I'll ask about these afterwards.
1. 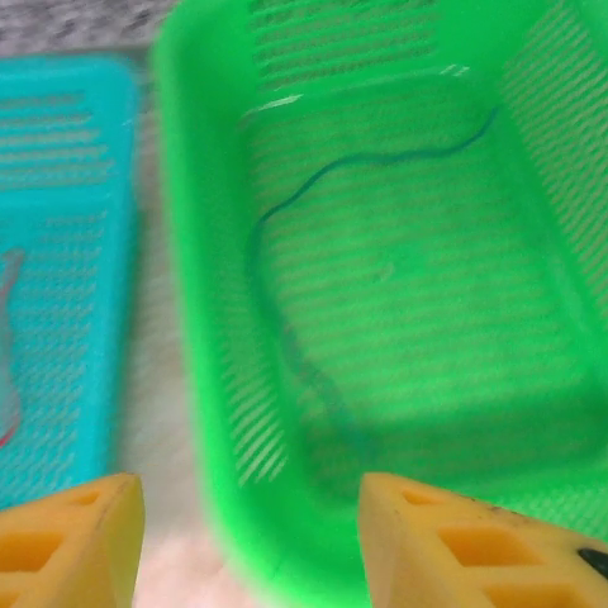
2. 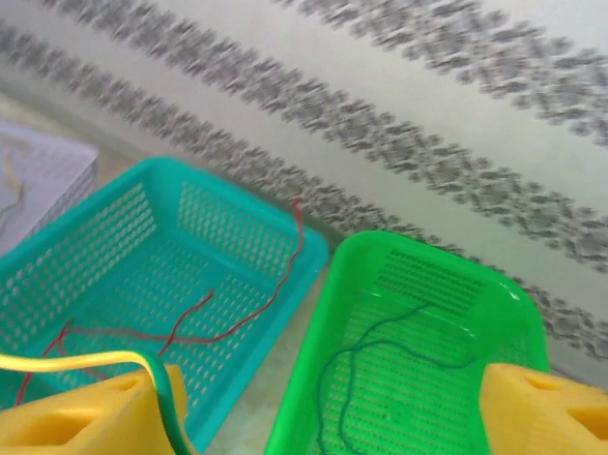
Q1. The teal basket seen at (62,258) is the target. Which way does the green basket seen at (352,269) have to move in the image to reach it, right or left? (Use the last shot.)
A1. left

